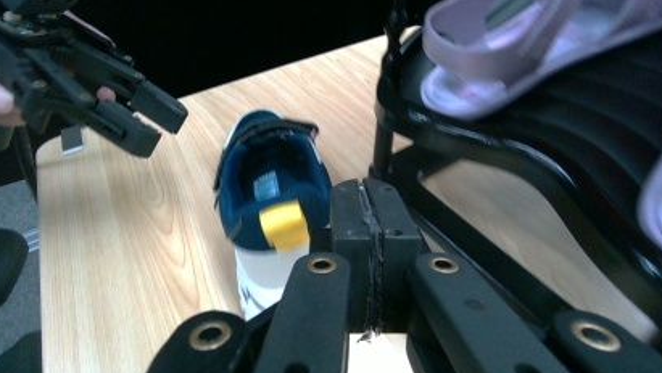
Weighing pixel x=656, y=134 against pixel x=126, y=158 for camera distance, the nearer is pixel x=656, y=134.
A straight line from pixel x=68, y=349 to pixel x=397, y=12 would be 317 millimetres long.
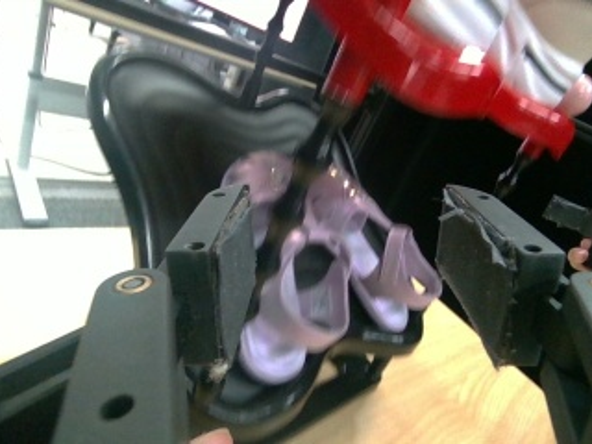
Weighing pixel x=285, y=265 against pixel x=396, y=135 for camera distance, the nearer is pixel x=285, y=265.
A straight line from pixel x=285, y=265 to pixel x=95, y=320 would be 167 millimetres long.
